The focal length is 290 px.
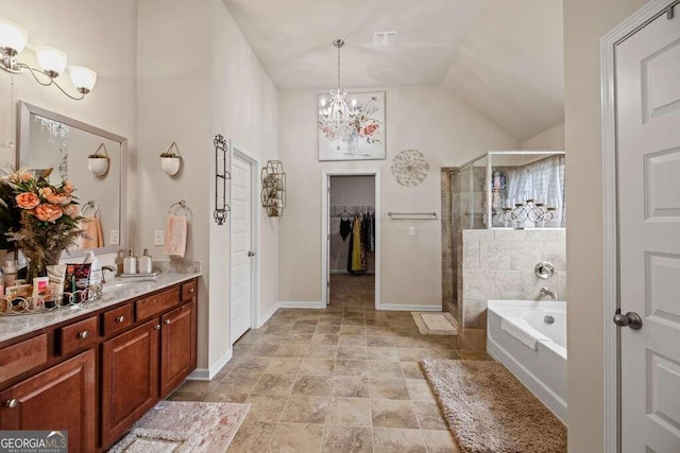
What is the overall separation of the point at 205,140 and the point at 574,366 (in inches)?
111

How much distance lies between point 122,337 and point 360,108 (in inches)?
157

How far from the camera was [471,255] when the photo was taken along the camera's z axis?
302 centimetres

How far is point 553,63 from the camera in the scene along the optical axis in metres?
2.71

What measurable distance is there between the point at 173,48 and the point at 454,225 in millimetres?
3863

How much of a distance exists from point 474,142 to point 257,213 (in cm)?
329

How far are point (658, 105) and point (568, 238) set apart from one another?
0.65 meters

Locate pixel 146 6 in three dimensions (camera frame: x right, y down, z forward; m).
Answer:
(-1.64, -1.86, 2.43)

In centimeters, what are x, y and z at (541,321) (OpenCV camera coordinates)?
(198, 94, 284)

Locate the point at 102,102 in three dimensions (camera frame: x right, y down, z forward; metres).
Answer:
(-1.76, -0.92, 2.13)

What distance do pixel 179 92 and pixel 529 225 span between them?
3.64 metres

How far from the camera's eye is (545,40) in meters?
2.55

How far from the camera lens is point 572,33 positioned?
140 centimetres

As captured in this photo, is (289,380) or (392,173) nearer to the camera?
(289,380)

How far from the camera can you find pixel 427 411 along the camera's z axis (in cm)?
201

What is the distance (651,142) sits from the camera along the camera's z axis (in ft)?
3.45

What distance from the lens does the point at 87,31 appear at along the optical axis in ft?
6.64

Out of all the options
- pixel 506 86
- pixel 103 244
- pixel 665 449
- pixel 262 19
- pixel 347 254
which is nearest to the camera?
pixel 665 449

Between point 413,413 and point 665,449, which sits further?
point 413,413

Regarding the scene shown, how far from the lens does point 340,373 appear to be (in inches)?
98.5

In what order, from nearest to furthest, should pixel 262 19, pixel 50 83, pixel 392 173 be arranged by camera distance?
pixel 50 83
pixel 262 19
pixel 392 173

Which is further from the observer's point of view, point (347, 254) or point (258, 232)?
point (347, 254)

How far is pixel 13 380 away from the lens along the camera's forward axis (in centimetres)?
111
